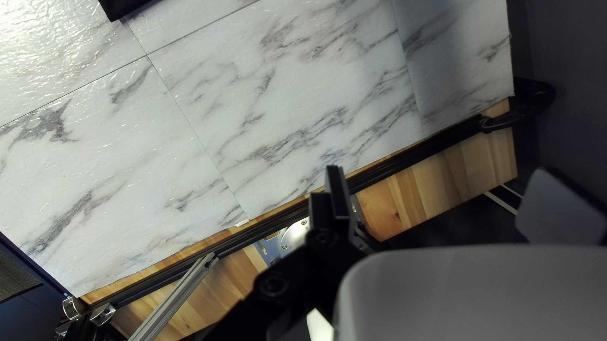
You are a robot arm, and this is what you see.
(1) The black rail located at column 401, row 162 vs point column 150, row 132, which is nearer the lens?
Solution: I'd say point column 150, row 132.
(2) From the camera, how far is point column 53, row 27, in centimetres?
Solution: About 37.3 cm from the camera.
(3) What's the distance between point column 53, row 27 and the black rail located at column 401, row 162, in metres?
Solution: ~0.491 m
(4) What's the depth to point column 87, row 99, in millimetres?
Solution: 412 mm.
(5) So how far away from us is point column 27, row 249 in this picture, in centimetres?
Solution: About 48.4 cm from the camera.
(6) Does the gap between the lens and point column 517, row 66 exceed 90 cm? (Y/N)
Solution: N.
